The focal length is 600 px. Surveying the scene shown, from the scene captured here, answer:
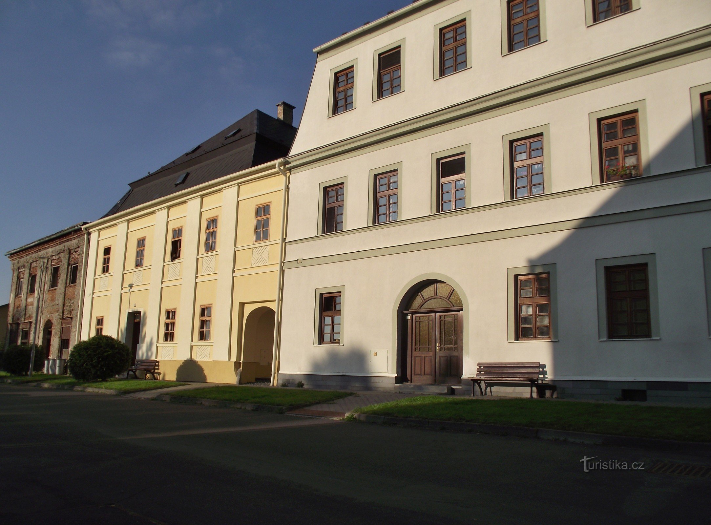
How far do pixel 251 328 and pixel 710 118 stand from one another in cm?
1652

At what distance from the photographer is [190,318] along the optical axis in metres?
24.9

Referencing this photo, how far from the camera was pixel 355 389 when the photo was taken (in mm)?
18031

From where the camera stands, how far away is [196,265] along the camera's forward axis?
25312 mm

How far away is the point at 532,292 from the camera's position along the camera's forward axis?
15.0 metres

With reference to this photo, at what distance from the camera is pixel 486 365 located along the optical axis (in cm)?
1518

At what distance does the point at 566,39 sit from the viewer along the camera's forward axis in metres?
15.4

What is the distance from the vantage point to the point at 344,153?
66.0 feet

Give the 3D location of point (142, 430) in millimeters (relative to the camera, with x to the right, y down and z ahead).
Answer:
(-3852, 3035, 10820)

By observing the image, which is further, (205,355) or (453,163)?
(205,355)

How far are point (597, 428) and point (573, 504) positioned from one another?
13.7 feet

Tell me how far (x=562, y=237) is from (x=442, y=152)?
4.60m

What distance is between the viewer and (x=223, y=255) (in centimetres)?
2395

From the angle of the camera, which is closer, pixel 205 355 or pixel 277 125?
pixel 205 355

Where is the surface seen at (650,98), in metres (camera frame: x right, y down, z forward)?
(6.85, -3.81, 13.85)

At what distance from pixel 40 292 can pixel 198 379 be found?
1699 centimetres

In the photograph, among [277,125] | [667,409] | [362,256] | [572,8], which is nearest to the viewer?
[667,409]

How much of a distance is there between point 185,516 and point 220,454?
10.1 ft

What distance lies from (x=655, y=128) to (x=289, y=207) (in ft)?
39.9

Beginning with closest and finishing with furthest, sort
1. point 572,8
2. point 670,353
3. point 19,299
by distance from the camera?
point 670,353
point 572,8
point 19,299

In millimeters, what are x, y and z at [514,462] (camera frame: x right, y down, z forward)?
(2000, 2512, 7488)

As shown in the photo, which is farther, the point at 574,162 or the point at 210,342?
the point at 210,342

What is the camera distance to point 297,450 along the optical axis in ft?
27.9
